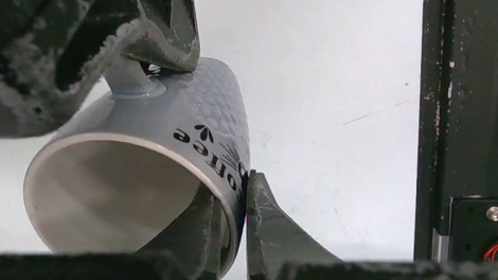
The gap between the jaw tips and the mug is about 2 inches.
